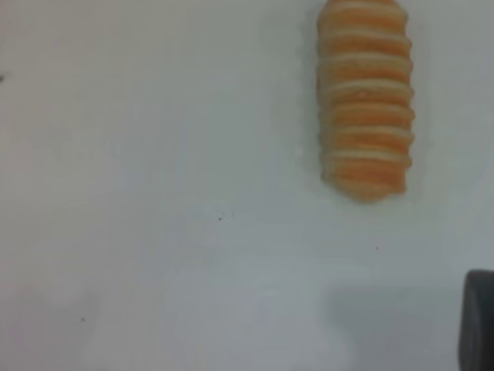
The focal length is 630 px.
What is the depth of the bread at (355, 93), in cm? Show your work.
Actual span: about 6.3 cm
Endpoints: (317, 94), (412, 92)
Span in pixels = sqrt((412 - 317)^2 + (94 - 92)^2) = 95 px
Distance = focal length * actual span / span in pixels = 630 * 6.3 / 95 = 41.8 cm
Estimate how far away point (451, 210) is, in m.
0.434
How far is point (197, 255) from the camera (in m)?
0.419
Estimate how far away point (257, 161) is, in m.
0.436
